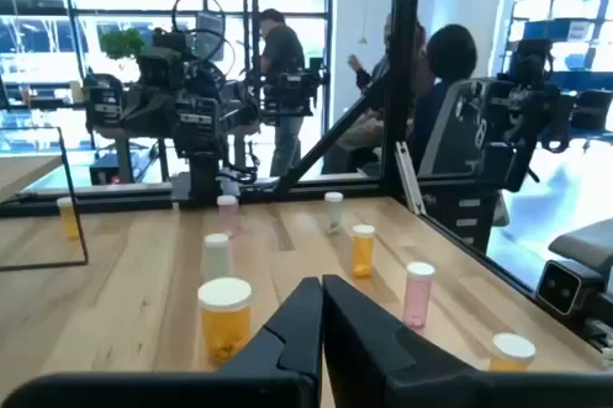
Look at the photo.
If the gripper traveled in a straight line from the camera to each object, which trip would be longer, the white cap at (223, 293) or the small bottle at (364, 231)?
the small bottle

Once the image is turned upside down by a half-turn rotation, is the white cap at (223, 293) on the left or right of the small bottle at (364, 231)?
right

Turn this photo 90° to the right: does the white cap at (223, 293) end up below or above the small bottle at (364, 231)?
above

